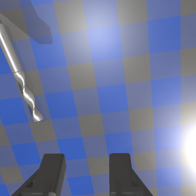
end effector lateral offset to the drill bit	Left 56 millimeters.
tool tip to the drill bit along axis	70 millimeters.
